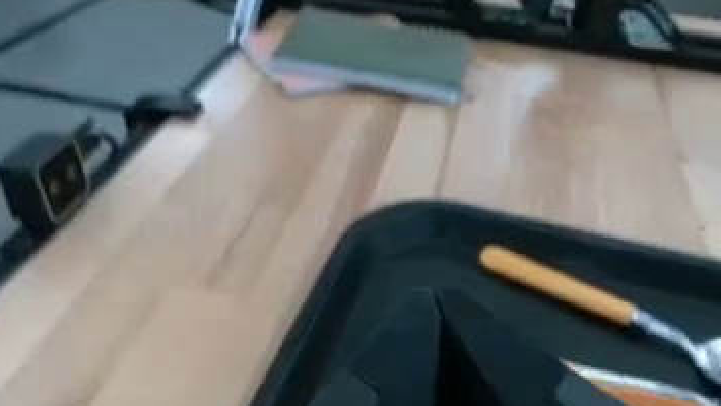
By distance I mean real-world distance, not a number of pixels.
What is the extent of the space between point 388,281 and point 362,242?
0.03 meters

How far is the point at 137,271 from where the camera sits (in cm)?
38.9

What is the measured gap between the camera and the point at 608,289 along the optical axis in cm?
39.6

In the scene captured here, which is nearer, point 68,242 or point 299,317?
point 299,317

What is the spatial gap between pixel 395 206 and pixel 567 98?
0.902ft

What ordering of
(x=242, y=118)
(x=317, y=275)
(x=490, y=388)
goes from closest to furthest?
(x=490, y=388) < (x=317, y=275) < (x=242, y=118)

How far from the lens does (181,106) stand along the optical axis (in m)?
0.55

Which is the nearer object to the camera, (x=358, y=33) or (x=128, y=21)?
(x=358, y=33)

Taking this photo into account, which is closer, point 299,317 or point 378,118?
point 299,317

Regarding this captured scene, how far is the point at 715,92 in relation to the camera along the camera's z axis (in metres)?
0.64

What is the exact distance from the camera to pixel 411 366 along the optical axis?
0.07m

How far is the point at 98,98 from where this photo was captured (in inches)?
95.80

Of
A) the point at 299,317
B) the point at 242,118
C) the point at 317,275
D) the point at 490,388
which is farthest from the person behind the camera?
the point at 242,118

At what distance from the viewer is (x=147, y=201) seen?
0.45m

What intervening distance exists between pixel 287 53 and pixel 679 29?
42.7 centimetres

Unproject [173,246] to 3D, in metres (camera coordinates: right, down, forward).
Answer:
(-0.116, 0.027, 0.409)

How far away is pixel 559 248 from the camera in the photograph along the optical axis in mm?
411

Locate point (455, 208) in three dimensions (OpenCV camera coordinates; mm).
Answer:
(61, 3, 420)

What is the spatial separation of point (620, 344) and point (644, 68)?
0.41m

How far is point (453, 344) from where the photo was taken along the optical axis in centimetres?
8.4

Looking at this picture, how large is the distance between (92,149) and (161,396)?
210 millimetres

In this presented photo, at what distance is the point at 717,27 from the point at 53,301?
77.3cm

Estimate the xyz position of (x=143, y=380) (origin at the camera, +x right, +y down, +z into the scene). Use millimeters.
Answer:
(-107, 87, 324)
